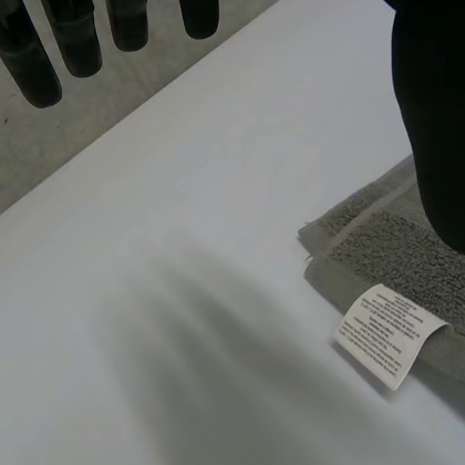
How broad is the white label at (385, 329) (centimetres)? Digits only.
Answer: 4.2
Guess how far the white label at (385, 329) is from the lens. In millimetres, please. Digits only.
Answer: 223
